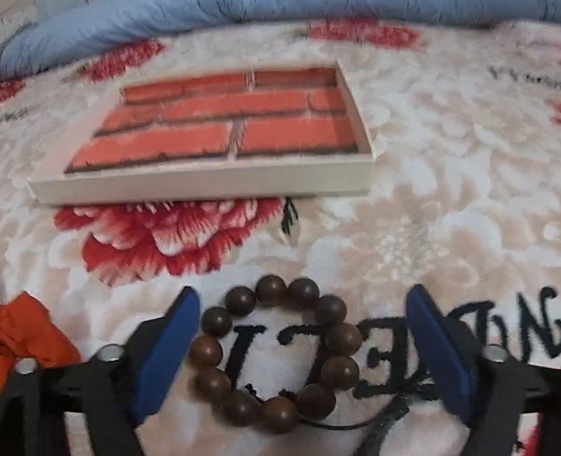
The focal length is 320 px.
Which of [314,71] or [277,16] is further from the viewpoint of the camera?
[277,16]

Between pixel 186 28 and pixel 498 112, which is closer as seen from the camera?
pixel 498 112

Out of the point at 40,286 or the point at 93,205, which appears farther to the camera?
the point at 93,205

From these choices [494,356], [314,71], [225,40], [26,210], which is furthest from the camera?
[225,40]

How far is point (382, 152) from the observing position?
283mm

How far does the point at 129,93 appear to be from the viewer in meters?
0.42

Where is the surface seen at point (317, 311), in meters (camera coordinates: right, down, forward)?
(0.020, 0.047, 0.176)

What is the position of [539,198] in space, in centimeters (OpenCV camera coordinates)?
(22.6, -2.1, 21.5)

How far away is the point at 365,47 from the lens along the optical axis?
19.22 inches

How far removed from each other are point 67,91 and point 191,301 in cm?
67.8

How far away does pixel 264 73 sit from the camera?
404 mm

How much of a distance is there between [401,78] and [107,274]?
414 mm

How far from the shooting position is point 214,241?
0.759 ft

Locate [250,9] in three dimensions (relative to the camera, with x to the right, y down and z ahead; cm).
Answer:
(-8.4, -53.4, 66.2)

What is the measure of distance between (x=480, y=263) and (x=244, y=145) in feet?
0.77

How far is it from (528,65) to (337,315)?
26.33 inches

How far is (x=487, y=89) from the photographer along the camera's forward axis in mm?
364

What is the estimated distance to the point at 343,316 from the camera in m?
0.17

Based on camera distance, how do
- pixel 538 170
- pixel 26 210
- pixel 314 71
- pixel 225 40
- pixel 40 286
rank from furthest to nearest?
1. pixel 225 40
2. pixel 314 71
3. pixel 26 210
4. pixel 538 170
5. pixel 40 286

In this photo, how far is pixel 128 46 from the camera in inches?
27.80

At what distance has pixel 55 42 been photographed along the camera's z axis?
696mm

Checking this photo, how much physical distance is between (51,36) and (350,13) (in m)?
0.92
